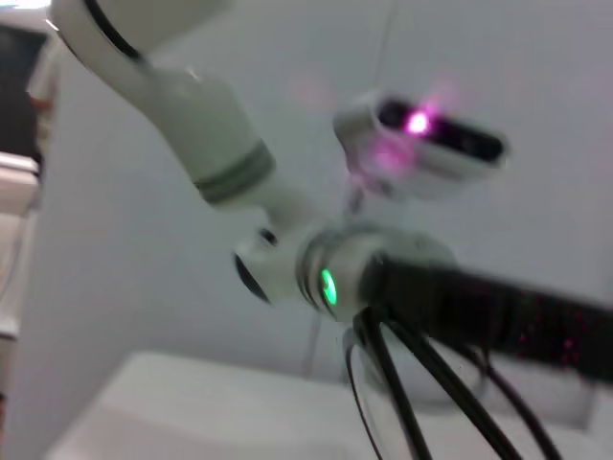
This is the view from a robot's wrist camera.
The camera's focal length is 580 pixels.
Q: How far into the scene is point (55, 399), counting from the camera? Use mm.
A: Somewhere near 848 mm.
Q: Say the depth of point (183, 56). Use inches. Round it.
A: It's 31 in away.
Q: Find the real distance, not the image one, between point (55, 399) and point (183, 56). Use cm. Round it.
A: They're about 52 cm apart.
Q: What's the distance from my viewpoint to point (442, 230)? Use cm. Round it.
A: Its depth is about 83 cm.
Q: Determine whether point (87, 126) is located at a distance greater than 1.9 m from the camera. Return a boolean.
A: False
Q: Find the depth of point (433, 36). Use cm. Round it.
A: 80 cm, roughly.
